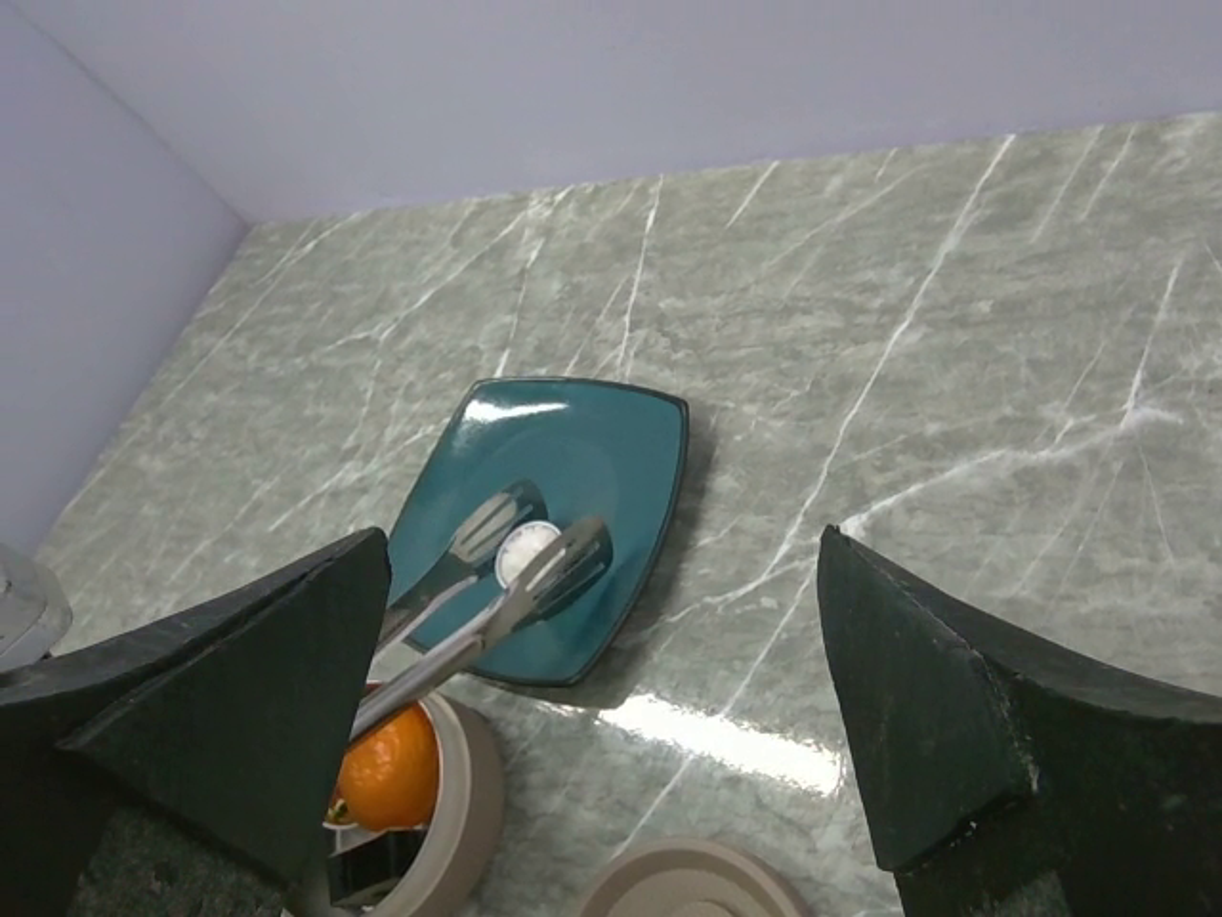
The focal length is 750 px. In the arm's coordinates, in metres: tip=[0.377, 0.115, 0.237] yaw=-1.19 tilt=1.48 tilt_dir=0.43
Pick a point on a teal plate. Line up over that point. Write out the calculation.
Teal plate: at (600, 447)
Going straight down, the gripper lands at: (846, 767)
Gap right in the picture ≈ -0.113 m
Gap up in the picture ≈ 0.184 m
Picture right, in the arm's axes = (cos(yaw), sin(yaw)) = (cos(-1.19), sin(-1.19)) = (0.372, -0.928)
Picture up, in the arm's axes = (-sin(yaw), cos(yaw)) = (0.928, 0.372)
Move = gap right × picture right + gap up × picture up = -0.113 × (0.372, -0.928) + 0.184 × (0.928, 0.372) = (0.129, 0.173) m
Target = tip + move = (0.377, 0.115) + (0.129, 0.173) = (0.506, 0.288) m
Distance to move = √(0.129² + 0.173²) = 0.216 m
Lined up to begin with (within 0.02 m)? 0.216 ≥ 0.02, so no
